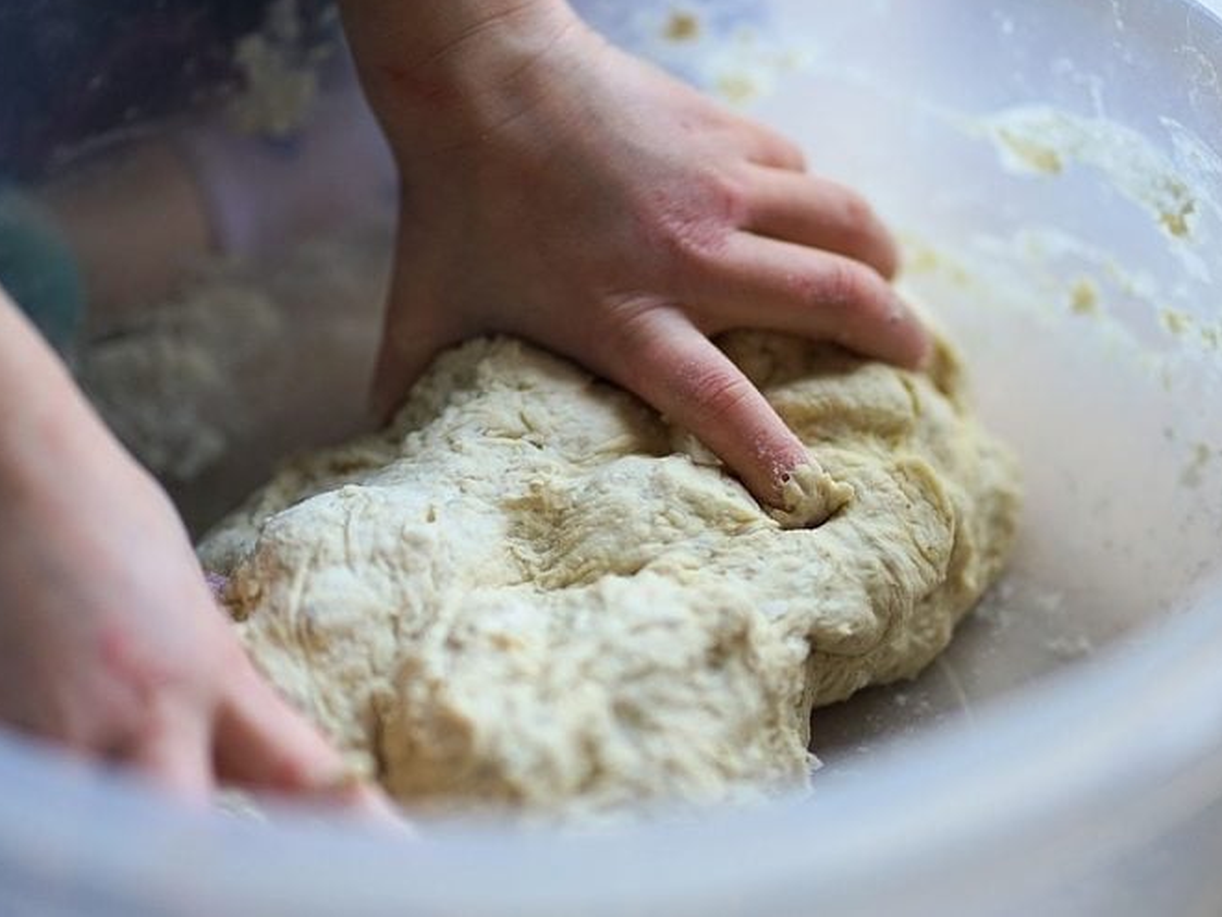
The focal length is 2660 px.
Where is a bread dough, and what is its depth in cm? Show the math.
Location: (611, 577)
Endpoints: (239, 627), (1010, 522)
Size in the image = √((1010 - 239)² + (627 - 522)²) = 778 px
Actual size ≈ 18.0 cm
Distance from the camera = focal length · actual size / size in the image = 2660 · 18.0 / 778 = 61.5 cm
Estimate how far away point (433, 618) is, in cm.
59.3
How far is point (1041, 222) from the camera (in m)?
0.75
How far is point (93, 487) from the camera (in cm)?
53.2
